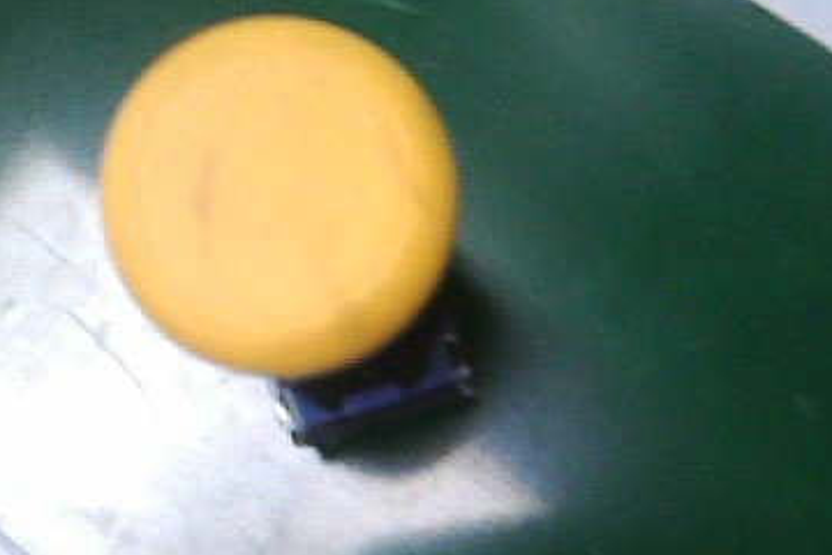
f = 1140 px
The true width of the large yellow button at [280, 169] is 39mm.
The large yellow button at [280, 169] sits 121mm from the camera.
